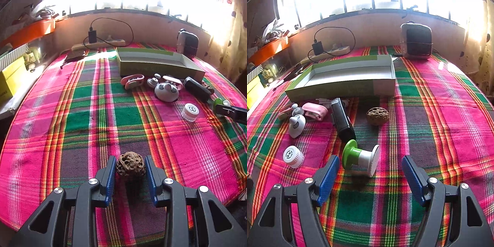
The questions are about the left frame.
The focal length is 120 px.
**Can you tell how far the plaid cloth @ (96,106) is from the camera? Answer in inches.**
7.4 in

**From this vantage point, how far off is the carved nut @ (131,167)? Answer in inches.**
3.9 in

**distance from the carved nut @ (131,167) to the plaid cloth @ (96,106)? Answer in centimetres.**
12.2 cm

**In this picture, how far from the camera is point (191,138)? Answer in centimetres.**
14.7 cm

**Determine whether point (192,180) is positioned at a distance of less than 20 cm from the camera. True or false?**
True

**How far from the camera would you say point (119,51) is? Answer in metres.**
0.327 m

